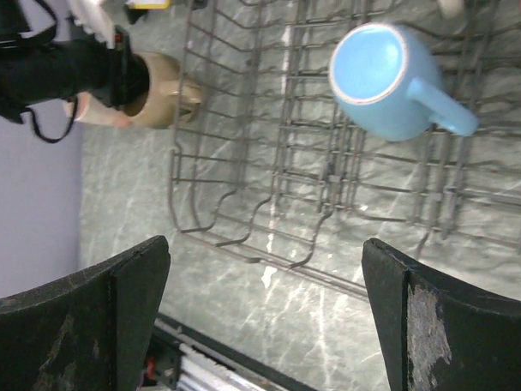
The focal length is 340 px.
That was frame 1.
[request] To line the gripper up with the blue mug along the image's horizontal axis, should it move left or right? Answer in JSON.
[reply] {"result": "right"}
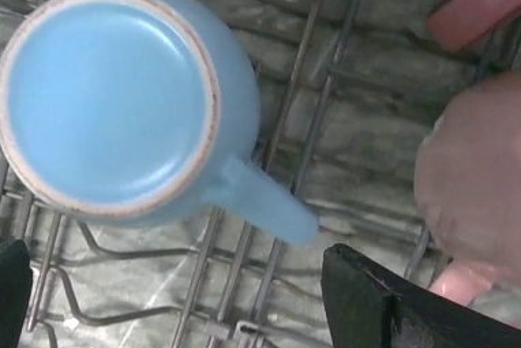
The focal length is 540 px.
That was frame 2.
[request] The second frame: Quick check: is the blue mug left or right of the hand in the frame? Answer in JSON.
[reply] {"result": "left"}
